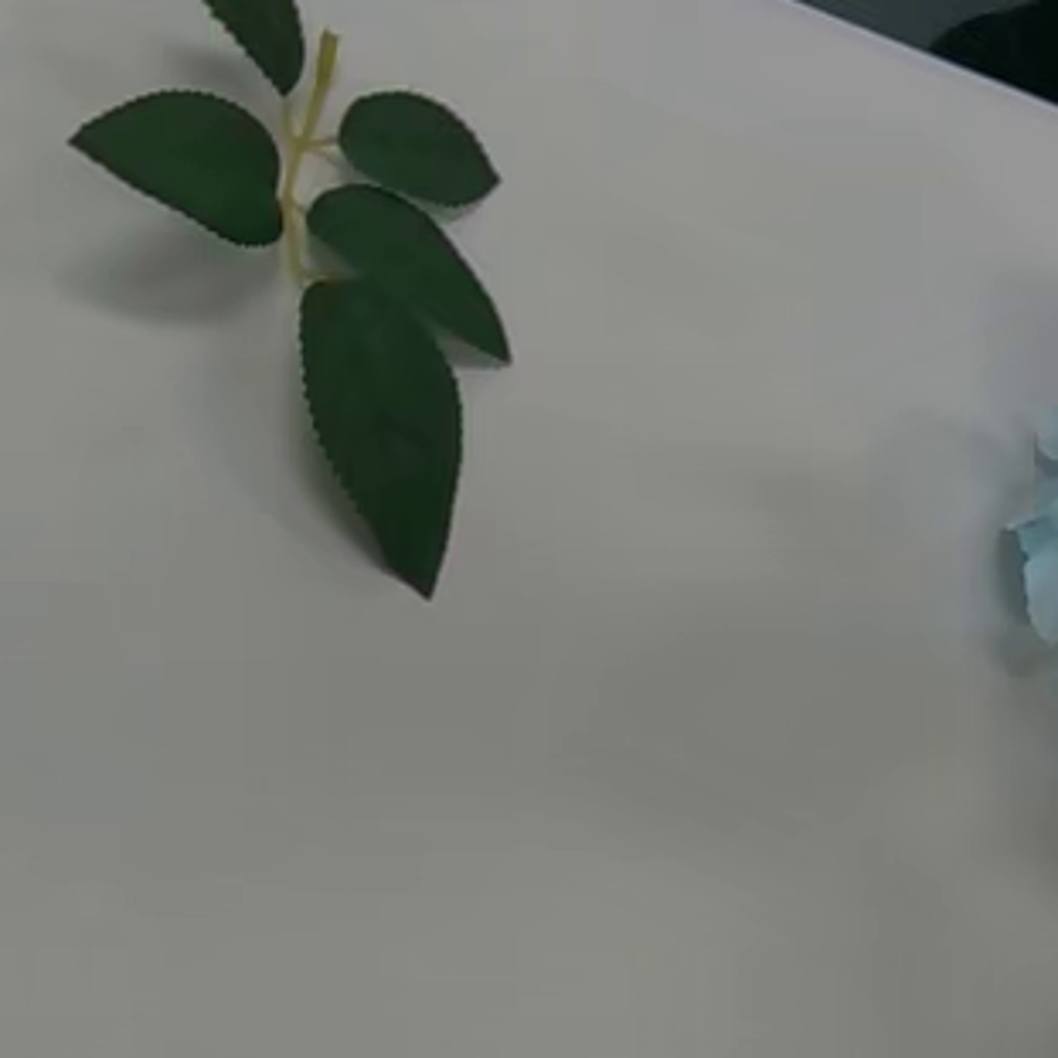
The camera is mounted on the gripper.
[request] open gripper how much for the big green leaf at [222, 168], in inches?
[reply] 1.6 inches.
